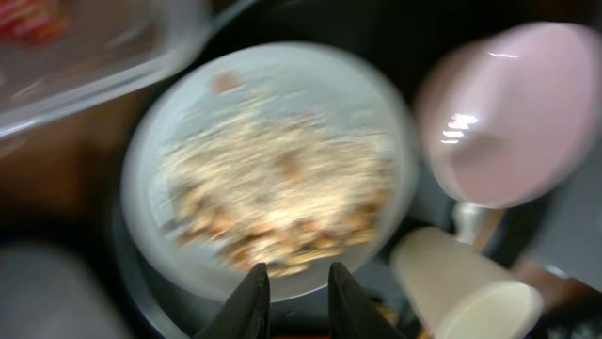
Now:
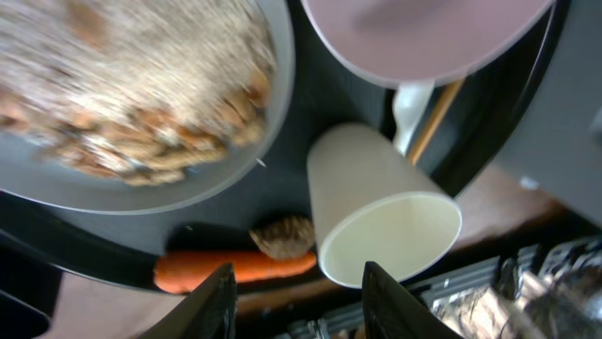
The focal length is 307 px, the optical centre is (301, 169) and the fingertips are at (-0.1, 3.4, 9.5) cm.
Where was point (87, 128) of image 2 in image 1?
[259, 235]
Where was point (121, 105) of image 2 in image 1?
[289, 219]
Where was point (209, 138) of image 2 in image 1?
[332, 240]
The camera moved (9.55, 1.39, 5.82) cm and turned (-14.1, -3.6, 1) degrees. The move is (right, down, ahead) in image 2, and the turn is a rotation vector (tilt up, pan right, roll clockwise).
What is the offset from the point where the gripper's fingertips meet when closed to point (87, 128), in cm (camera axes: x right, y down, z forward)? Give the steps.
Same point in image 1: (259, 235)
Lens distortion: small
Corrected for the turn = (259, 235) rotated by (14.1, 3.6, -1) degrees = (280, 159)
Disparity in x = 280 - 87 = 193 px
Pixels from centre = 280 - 301 = -21 px
Depth = (focal length × move right - pixels from centre × move ahead) / disparity = (307 × 9.55 - (-21) × 5.82) / 193 = (2931.85 - (-122.22)) / 193 = 3054.07 / 193 = 15.8 cm
Right of the camera ≈ -11.2 cm
Down from the camera ≈ -2.2 cm
From the fingertips = (right, down, depth) - fingertips = (-11.2, -2.2, 15.8) - (-0.1, 3.4, 9.5) = (-11.1, -5.6, 6.3) cm
Between the fingers? no
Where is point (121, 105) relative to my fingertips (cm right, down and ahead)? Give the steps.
Same point in image 1: (289, 219)
Lens distortion: small
Corrected for the turn = (289, 219) rotated by (14.1, 3.6, -1) degrees = (309, 143)
Disparity in x = 309 - 121 = 188 px
Pixels from centre = 309 - 301 = 8 px
Depth = (focal length × move right - pixels from centre × move ahead) / disparity = (307 × 9.55 - 8 × 5.82) / 188 = (2931.85 - 46.56) / 188 = 2885.29 / 188 = 15.3 cm
Right of the camera = (x - centre x) × depth / focal length = (121 - 301) × 15.3 / 307 = -9.0 cm
Down from the camera = (y - centre y) × depth / focal length = (105 - 169) × 15.3 / 307 = -3.2 cm
From the fingertips = (right, down, depth) - fingertips = (-9.0, -3.2, 15.3) - (-0.1, 3.4, 9.5) = (-8.9, -6.6, 5.8) cm
Between the fingers? no
